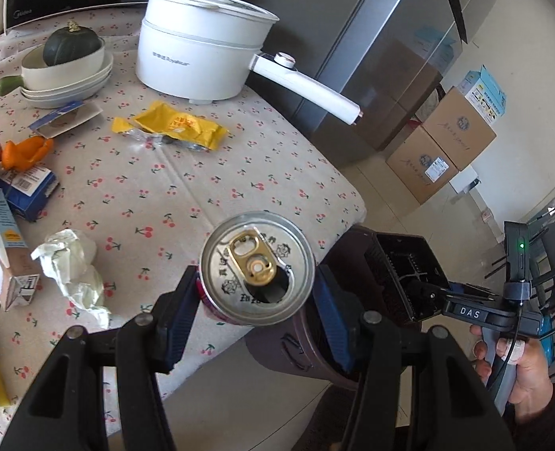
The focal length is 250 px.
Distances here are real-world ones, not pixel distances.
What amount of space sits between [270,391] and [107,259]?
0.469m

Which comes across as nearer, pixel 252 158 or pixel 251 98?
pixel 252 158

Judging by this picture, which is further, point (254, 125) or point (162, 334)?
point (254, 125)

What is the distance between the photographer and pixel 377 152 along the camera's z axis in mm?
1257

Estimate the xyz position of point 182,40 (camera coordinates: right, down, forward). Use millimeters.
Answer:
(-129, -260, 253)

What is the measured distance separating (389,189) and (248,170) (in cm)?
100.3

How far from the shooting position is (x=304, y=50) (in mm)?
455

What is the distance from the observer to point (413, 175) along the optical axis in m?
1.178

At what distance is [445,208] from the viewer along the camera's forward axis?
4.669 ft

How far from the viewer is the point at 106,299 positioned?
0.164m

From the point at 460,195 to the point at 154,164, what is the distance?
2.468 m

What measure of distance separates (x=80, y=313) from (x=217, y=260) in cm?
16.4

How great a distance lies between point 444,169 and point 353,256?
1.009 metres

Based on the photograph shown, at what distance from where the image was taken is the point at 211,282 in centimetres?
9.7

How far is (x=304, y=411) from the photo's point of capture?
0.465 m

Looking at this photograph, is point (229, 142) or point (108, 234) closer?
point (108, 234)

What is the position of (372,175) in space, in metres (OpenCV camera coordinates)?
(0.459, -0.232, 1.096)

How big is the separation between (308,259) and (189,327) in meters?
0.058

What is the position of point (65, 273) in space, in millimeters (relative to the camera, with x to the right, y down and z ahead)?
(-135, 34, 112)

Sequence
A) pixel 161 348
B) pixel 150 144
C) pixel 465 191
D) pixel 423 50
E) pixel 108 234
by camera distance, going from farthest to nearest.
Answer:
pixel 465 191
pixel 423 50
pixel 150 144
pixel 108 234
pixel 161 348

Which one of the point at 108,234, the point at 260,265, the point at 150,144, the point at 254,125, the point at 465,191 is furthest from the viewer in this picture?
the point at 465,191

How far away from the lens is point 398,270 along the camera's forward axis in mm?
258

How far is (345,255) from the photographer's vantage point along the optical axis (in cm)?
45.1
